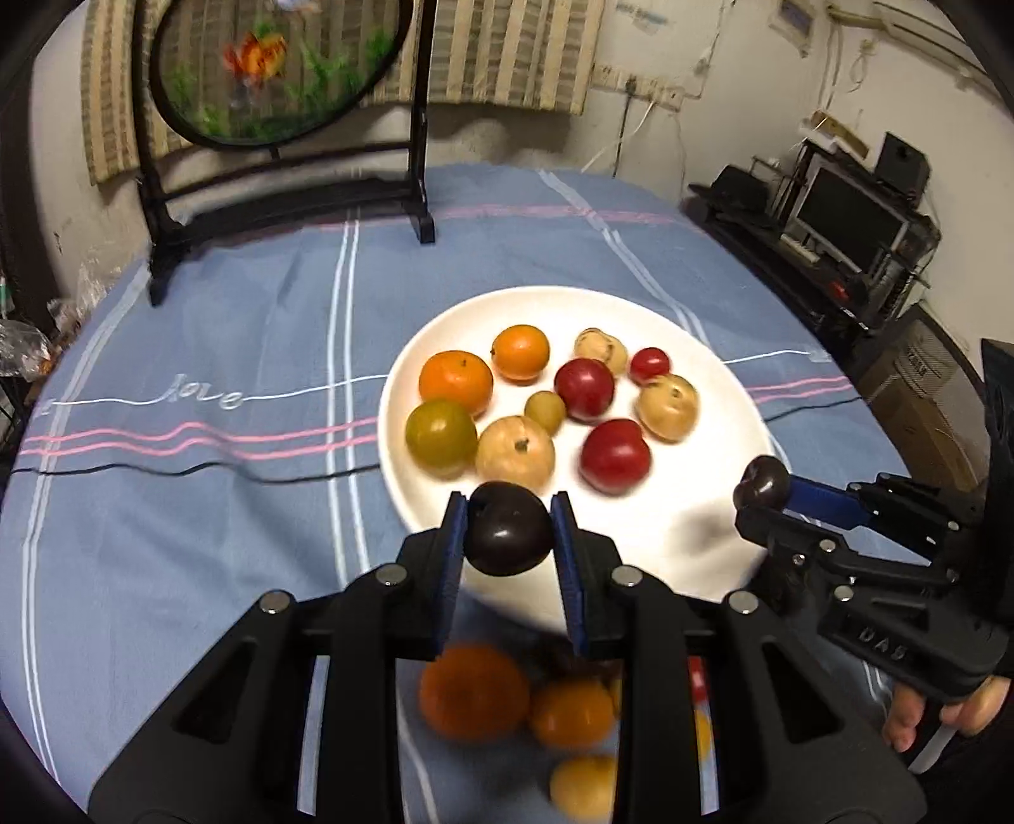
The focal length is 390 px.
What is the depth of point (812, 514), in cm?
14.1
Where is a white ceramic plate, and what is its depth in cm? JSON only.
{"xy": [673, 527], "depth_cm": 21.1}
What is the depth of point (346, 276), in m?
0.344
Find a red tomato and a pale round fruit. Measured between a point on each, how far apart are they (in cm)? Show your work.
Red tomato: at (649, 362), depth ≈ 26.6 cm
Pale round fruit: at (515, 447), depth ≈ 19.9 cm
Difference in the image plane ≈ 11.2 cm
Depth difference = 26.6 - 19.9 = 6.7 cm
Straight-line distance = sqrt(difference in the image plane^2 + depth difference^2) = sqrt(11.2^2 + 6.7^2) = 13.1 cm
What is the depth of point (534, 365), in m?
0.252
